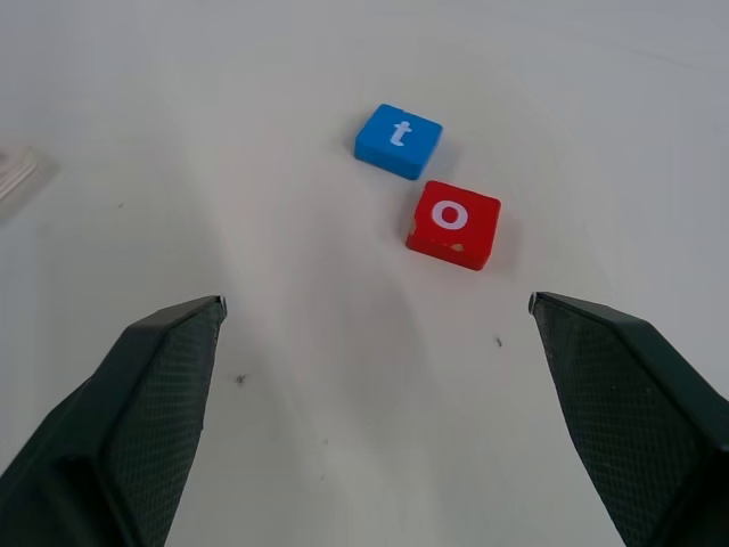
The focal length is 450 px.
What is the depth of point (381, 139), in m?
0.201
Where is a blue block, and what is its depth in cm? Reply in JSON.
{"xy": [395, 141], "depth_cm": 20.0}
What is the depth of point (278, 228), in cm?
18.8
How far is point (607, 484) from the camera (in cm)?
7.4
